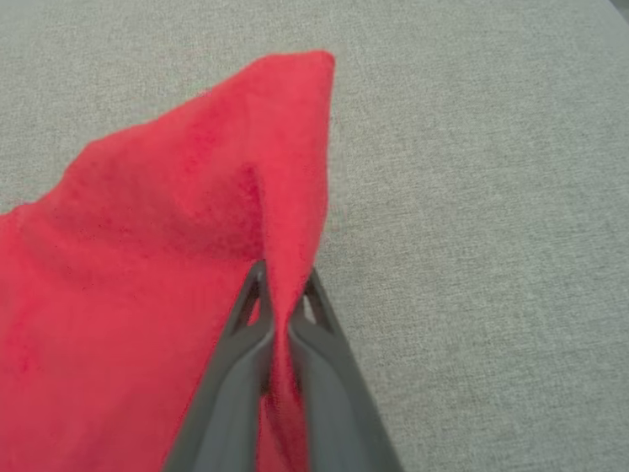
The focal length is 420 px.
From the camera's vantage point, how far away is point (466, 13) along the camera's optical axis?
0.283 m

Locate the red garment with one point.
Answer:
(106, 272)

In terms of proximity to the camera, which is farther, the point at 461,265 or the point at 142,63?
the point at 142,63

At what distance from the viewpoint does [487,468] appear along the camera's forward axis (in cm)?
17.5

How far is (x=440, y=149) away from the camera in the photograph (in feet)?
0.769

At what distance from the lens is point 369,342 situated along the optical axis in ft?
0.631

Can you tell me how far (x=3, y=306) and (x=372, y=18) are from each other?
27.0cm

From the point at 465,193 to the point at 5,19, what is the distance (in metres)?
0.357

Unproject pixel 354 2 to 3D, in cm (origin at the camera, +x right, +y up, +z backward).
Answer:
(2.7, 15.9, -28.7)

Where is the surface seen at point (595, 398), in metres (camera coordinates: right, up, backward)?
(0.118, -0.068, -0.186)

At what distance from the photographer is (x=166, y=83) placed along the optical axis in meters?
0.253

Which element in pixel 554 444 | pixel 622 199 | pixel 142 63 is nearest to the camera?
pixel 554 444

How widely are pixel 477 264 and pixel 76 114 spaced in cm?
24.4

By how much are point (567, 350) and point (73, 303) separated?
21.1 centimetres

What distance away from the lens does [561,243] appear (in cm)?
21.4

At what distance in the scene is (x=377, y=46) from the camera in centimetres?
26.7

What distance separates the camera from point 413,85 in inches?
9.98

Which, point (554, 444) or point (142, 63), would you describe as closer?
point (554, 444)
